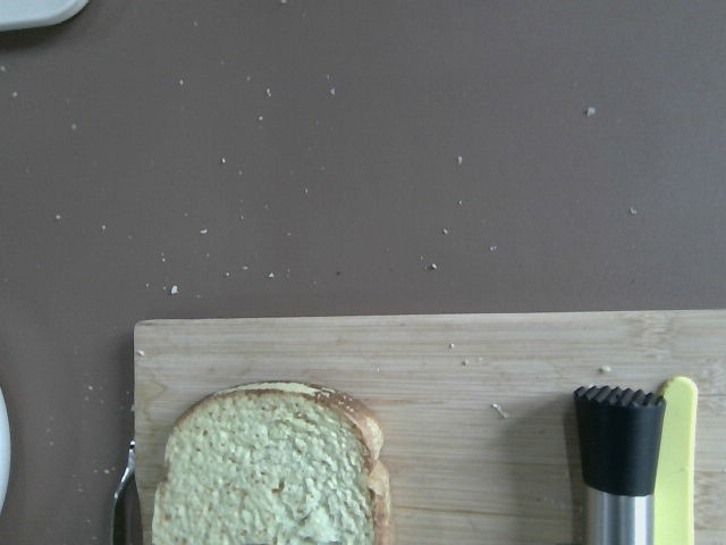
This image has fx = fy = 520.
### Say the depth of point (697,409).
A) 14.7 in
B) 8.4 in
B

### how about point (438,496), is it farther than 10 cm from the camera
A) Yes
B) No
A

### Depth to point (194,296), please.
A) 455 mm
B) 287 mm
B

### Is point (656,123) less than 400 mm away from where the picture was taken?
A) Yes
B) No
A

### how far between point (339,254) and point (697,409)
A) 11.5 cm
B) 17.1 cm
B

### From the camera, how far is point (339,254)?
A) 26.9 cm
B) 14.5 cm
A

